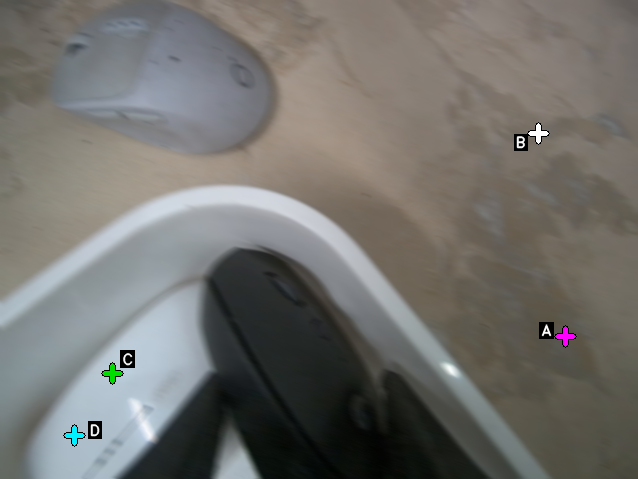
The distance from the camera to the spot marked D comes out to 8.8 cm.
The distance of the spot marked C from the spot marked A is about 21.4 cm.
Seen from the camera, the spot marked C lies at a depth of 9.4 cm.
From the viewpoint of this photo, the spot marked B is 17.4 cm away.
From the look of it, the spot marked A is 15.1 cm from the camera.
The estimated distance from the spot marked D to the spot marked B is 26.6 cm.
